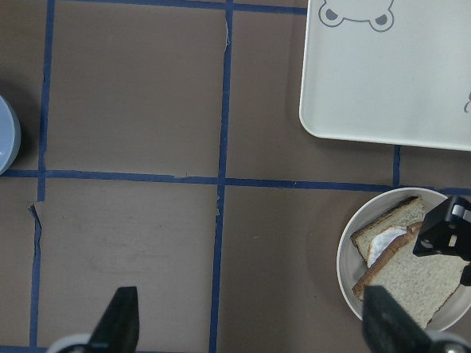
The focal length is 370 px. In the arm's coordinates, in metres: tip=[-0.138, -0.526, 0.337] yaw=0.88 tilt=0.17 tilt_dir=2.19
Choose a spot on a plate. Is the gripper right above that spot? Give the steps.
Plate: at (352, 265)
Where the gripper would land: (219, 218)
Gap right in the image: about 0.177 m
Gap up in the image: about -0.069 m
Image right, in the arm's axes = (cos(yaw), sin(yaw)) = (cos(0.88), sin(0.88)) = (0.637, 0.771)
Image up, in the arm's axes = (-sin(yaw), cos(yaw)) = (-0.771, 0.637)
Move = gap right * image right + gap up * image up = 0.177 * (0.637, 0.771) + (-0.069) * (-0.771, 0.637) = (0.166, 0.093) m
Goal = tip + move = (-0.138, -0.526) + (0.166, 0.093) = (0.028, -0.433) m
Length of the move = sqrt(0.166^2 + 0.093^2) = 0.190 m
Lined up (within 0.02 m)? 0.190 >= 0.02, so no
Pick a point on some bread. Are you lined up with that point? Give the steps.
Bread: at (420, 283)
Where the gripper would land: (219, 218)
Gap right in the image: about 0.250 m
Gap up in the image: about -0.085 m
Image right, in the arm's axes = (cos(yaw), sin(yaw)) = (cos(0.88), sin(0.88)) = (0.637, 0.771)
Image up, in the arm's axes = (-sin(yaw), cos(yaw)) = (-0.771, 0.637)
Move = gap right * image right + gap up * image up = 0.250 * (0.637, 0.771) + (-0.085) * (-0.771, 0.637) = (0.225, 0.139) m
Goal = tip + move = (-0.138, -0.526) + (0.225, 0.139) = (0.087, -0.387) m
Length of the move = sqrt(0.225^2 + 0.139^2) = 0.264 m
Lined up (within 0.02 m)? 0.264 >= 0.02, so no
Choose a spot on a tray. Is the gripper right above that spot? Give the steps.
Tray: at (387, 79)
Where the gripper would land: (219, 218)
Gap right in the image: about 0.234 m
Gap up in the image: about 0.184 m
Image right, in the arm's axes = (cos(yaw), sin(yaw)) = (cos(0.88), sin(0.88)) = (0.637, 0.771)
Image up, in the arm's axes = (-sin(yaw), cos(yaw)) = (-0.771, 0.637)
Move = gap right * image right + gap up * image up = 0.234 * (0.637, 0.771) + 0.184 * (-0.771, 0.637) = (0.007, 0.298) m
Goal = tip + move = (-0.138, -0.526) + (0.007, 0.298) = (-0.131, -0.228) m
Length of the move = sqrt(0.007^2 + 0.298^2) = 0.298 m
Lined up (within 0.02 m)? 0.298 >= 0.02, so no
